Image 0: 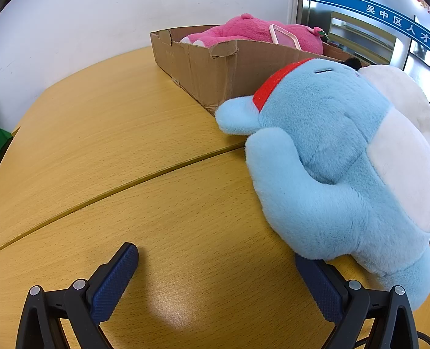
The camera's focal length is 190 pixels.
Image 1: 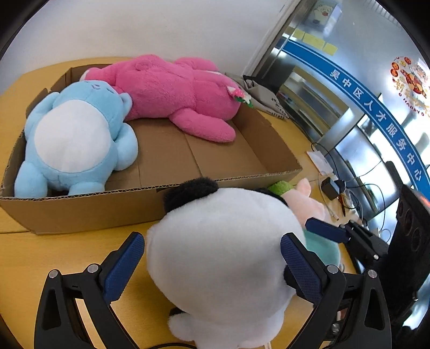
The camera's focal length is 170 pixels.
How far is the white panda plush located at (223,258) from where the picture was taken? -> About 10.7cm.
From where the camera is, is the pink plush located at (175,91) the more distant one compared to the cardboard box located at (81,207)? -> Yep.
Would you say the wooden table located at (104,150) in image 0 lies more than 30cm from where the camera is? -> Nope.
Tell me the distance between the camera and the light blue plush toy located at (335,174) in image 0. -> About 7.9cm.
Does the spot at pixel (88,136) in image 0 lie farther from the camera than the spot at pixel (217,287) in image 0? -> Yep.
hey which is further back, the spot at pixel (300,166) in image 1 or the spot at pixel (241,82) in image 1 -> The spot at pixel (241,82) in image 1.
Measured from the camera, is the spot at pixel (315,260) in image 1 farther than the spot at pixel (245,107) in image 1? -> Nope.
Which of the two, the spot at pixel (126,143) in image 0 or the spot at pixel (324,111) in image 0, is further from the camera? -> The spot at pixel (126,143) in image 0.
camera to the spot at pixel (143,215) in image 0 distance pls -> About 13.2cm.
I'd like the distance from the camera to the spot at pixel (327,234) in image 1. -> About 15.4cm.
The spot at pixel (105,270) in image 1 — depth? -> About 6.1cm.
